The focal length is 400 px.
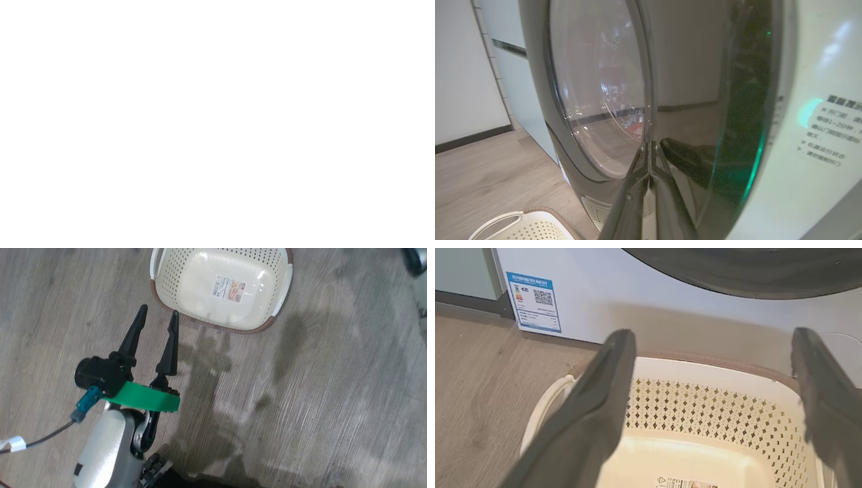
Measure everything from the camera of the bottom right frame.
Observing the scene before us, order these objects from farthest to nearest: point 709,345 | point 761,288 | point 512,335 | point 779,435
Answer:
point 512,335 → point 709,345 → point 779,435 → point 761,288

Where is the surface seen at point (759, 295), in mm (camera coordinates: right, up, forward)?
(125, 80, 438)

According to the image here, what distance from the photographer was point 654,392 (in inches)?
21.73

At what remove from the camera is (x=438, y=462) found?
1.972 ft

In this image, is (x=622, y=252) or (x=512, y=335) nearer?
(x=622, y=252)

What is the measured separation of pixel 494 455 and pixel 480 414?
7.4cm

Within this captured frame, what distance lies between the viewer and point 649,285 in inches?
21.88

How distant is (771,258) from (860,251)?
0.10 meters

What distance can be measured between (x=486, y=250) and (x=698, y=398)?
36.0 centimetres

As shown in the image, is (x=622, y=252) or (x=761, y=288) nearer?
(x=761, y=288)

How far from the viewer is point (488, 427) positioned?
63.2 centimetres

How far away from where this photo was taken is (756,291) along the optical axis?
437mm

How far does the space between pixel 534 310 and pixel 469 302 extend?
0.411 ft

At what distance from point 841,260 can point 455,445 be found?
0.56 metres

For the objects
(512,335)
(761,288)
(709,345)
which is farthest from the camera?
(512,335)

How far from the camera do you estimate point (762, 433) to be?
0.55 metres

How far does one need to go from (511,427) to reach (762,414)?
1.156 feet

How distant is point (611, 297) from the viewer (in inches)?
23.34

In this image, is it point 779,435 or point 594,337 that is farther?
point 594,337

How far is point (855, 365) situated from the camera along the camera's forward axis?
0.58 m

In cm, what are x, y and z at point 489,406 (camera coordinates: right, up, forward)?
(-22.7, -5.2, 65.6)

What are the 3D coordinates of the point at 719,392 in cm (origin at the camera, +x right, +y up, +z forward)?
(9.2, -3.3, 52.7)

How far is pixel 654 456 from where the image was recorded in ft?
1.91
